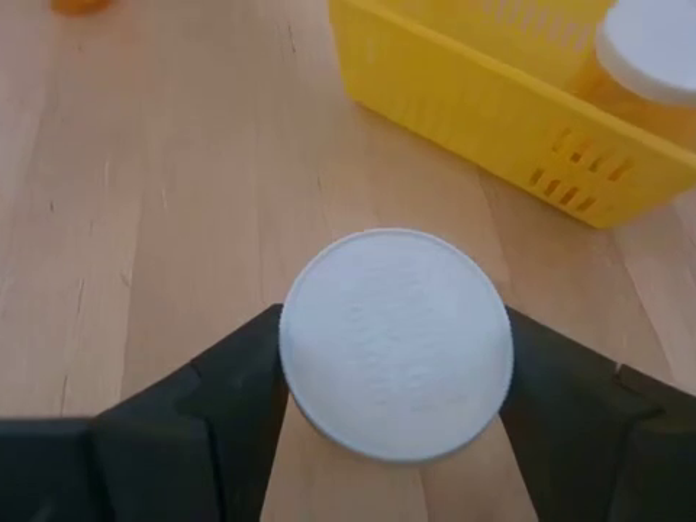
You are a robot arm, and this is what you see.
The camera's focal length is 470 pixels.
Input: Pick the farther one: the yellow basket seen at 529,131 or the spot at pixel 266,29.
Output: the spot at pixel 266,29
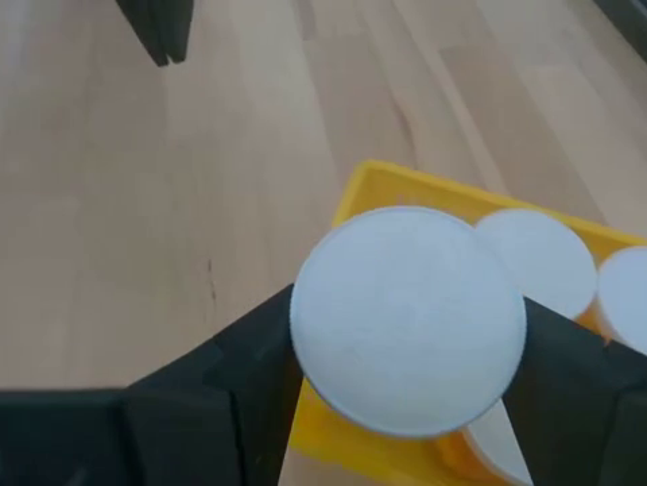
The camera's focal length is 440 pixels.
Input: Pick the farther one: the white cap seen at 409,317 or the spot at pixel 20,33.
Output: the spot at pixel 20,33
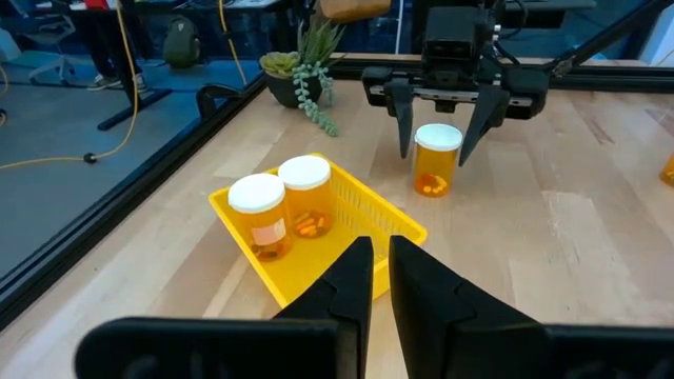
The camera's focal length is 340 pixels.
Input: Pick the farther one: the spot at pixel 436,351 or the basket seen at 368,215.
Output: the basket seen at 368,215
